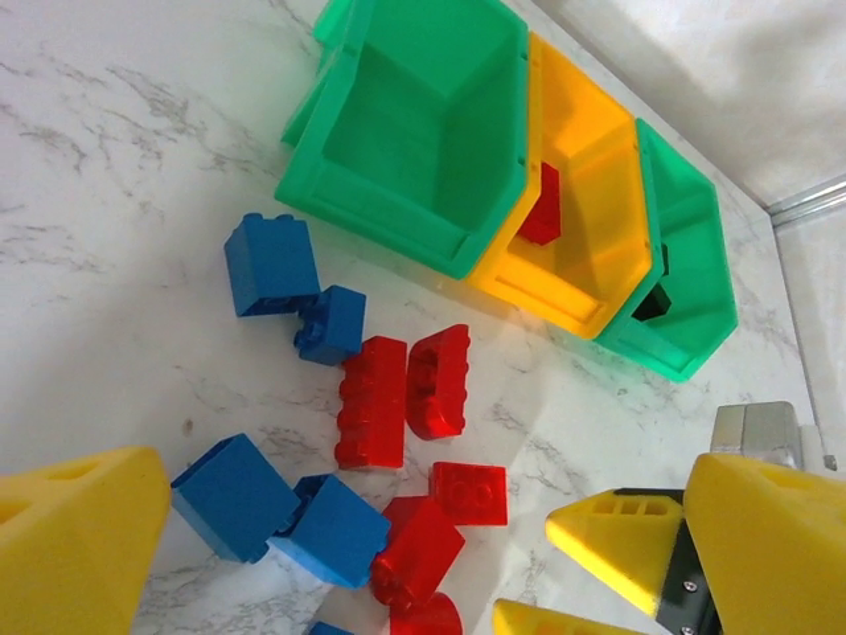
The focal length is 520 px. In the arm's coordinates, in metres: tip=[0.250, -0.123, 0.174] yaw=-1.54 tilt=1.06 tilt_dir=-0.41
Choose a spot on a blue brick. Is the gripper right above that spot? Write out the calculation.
Blue brick: at (230, 495)
Where the gripper would land: (210, 497)
Error right in the picture ~ 0.007 m
Error up in the picture ~ 0.001 m
Picture right, in the arm's axes = (cos(yaw), sin(yaw)) = (cos(-1.54), sin(-1.54)) = (0.031, -1.000)
Picture up, in the arm's axes = (-sin(yaw), cos(yaw)) = (1.000, 0.031)
Move = error right * picture right + error up * picture up = 0.007 * (0.031, -1.000) + 0.001 * (1.000, 0.031) = (0.001, -0.007) m
Goal = tip + move = (0.250, -0.123) + (0.001, -0.007) = (0.251, -0.130) m
Length of the move = sqrt(0.001**2 + (-0.007)**2) = 0.007 m
Lined up (within 0.02 m)? 0.007 < 0.02, so yes
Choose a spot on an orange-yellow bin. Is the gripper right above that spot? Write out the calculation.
Orange-yellow bin: at (603, 237)
Where the gripper would land: (210, 497)
Error right in the picture ~ 0.247 m
Error up in the picture ~ 0.193 m
Picture right, in the arm's axes = (cos(yaw), sin(yaw)) = (cos(-1.54), sin(-1.54)) = (0.031, -1.000)
Picture up, in the arm's axes = (-sin(yaw), cos(yaw)) = (1.000, 0.031)
Move = error right * picture right + error up * picture up = 0.247 * (0.031, -1.000) + 0.193 * (1.000, 0.031) = (0.201, -0.241) m
Goal = tip + move = (0.250, -0.123) + (0.201, -0.241) = (0.451, -0.364) m
Length of the move = sqrt(0.201**2 + (-0.241)**2) = 0.314 m
Lined up (within 0.02 m)? 0.314 >= 0.02, so no
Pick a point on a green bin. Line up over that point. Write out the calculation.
Green bin: at (406, 132)
Where the gripper would land: (210, 497)
Error right in the picture ~ 0.100 m
Error up in the picture ~ 0.245 m
Picture right, in the arm's axes = (cos(yaw), sin(yaw)) = (cos(-1.54), sin(-1.54)) = (0.031, -1.000)
Picture up, in the arm's axes = (-sin(yaw), cos(yaw)) = (1.000, 0.031)
Move = error right * picture right + error up * picture up = 0.100 * (0.031, -1.000) + 0.245 * (1.000, 0.031) = (0.248, -0.092) m
Goal = tip + move = (0.250, -0.123) + (0.248, -0.092) = (0.498, -0.215) m
Length of the move = sqrt(0.248**2 + (-0.092)**2) = 0.265 m
Lined up before the move (within 0.02 m)? 0.265 >= 0.02, so no
